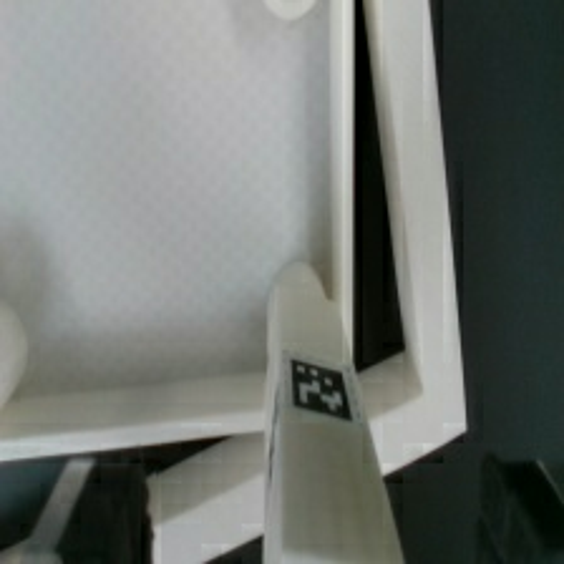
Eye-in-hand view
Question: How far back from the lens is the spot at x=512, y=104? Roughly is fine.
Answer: 20 cm

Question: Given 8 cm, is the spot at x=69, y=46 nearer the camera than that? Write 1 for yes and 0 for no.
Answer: 0

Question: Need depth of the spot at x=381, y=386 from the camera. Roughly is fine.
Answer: 22 cm

